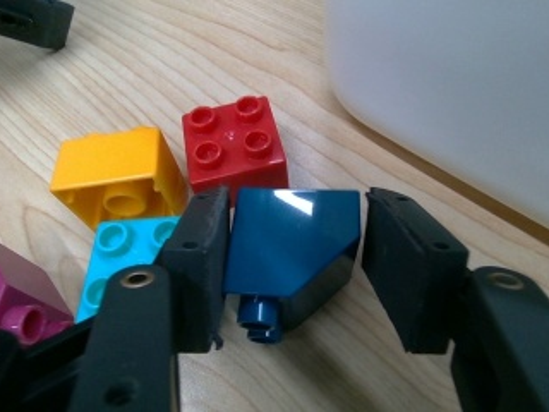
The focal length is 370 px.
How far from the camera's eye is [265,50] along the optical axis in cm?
17.6

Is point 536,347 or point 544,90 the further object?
point 544,90

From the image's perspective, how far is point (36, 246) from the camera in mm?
132

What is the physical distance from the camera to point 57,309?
10.7cm

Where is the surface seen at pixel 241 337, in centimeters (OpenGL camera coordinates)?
(-1.0, -3.8, -10.9)

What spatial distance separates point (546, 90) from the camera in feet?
0.26

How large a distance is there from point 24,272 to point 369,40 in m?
0.12

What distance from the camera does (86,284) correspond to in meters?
0.10

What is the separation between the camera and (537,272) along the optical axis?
111 millimetres

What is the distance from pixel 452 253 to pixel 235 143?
0.253ft

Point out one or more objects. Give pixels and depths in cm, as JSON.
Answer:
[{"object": "red brick", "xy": [235, 146], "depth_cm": 12.2}, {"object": "yellow brick", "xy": [115, 172], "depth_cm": 10.6}, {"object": "cyan brick", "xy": [120, 258], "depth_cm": 10.4}, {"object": "dark blue sloped brick", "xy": [292, 241], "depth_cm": 8.2}]

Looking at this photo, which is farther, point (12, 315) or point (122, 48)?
point (122, 48)

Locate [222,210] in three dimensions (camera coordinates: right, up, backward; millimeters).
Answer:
(-12, -1, -85)

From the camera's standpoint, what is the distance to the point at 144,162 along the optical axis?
0.11 meters

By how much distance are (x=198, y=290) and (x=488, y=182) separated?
9.0 centimetres

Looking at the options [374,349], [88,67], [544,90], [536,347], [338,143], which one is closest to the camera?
[536,347]

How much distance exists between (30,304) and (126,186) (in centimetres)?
4.0

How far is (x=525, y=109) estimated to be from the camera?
0.09m
